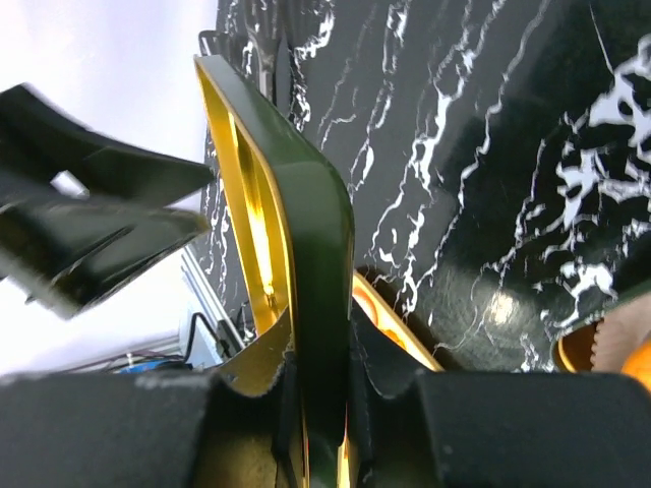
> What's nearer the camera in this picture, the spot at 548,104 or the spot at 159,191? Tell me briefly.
The spot at 548,104, it seems.
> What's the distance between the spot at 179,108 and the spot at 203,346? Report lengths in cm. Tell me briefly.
About 43.6 centimeters, straight-line.
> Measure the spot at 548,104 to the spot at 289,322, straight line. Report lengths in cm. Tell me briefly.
18.7 centimeters or so.
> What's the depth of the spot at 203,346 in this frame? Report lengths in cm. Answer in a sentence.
It's 77.0 centimeters away.
